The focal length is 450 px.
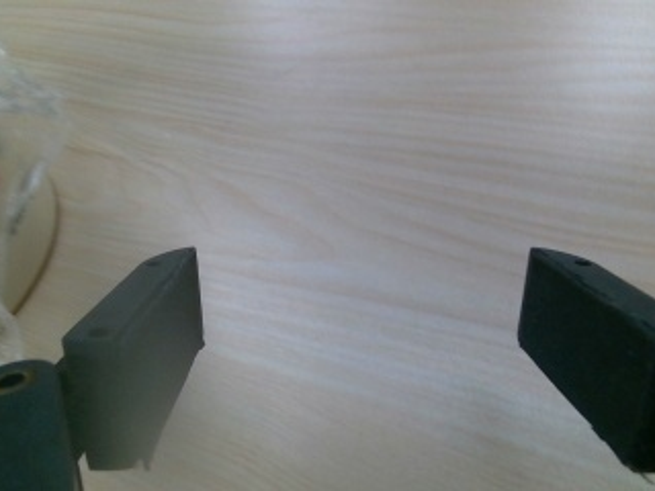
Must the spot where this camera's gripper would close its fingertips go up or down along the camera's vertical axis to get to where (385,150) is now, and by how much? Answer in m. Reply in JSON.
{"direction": "up", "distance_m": 0.049}

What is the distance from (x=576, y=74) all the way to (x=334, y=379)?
174 mm

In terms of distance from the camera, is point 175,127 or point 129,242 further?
point 175,127

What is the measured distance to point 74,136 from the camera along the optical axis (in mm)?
240

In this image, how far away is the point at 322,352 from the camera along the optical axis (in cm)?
15.9

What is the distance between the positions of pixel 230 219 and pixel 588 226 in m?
0.143

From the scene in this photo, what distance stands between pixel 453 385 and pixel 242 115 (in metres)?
0.161

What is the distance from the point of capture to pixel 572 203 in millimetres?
172

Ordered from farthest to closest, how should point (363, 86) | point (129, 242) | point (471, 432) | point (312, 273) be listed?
point (363, 86) → point (129, 242) → point (312, 273) → point (471, 432)

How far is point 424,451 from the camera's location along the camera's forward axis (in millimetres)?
139

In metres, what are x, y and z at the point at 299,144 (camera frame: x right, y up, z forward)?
(-0.013, 0.048, 0.209)

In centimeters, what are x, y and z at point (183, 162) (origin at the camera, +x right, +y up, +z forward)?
(-7.1, 4.1, 21.6)

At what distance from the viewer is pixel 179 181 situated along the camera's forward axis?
0.211 meters

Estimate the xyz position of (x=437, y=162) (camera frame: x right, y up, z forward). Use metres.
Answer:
(0.047, 0.036, 0.191)

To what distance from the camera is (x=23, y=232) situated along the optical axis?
201 mm

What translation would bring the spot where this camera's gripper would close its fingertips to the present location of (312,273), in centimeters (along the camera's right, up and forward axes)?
(-1.3, -0.4, 6.3)

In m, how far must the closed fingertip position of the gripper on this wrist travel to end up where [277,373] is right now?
0.065

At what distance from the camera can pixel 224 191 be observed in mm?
203

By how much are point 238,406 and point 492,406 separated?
8.5 cm

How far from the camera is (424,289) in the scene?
16.5 centimetres

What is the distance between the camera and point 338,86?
224 millimetres

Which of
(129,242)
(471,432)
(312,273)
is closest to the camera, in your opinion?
(471,432)

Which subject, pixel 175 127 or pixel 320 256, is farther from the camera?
pixel 175 127

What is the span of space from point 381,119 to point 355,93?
2.3cm

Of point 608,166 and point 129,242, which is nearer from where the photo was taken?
point 608,166

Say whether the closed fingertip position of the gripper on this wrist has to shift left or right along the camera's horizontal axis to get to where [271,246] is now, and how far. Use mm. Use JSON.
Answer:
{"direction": "left", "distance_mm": 30}

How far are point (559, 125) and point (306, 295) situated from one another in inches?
5.13
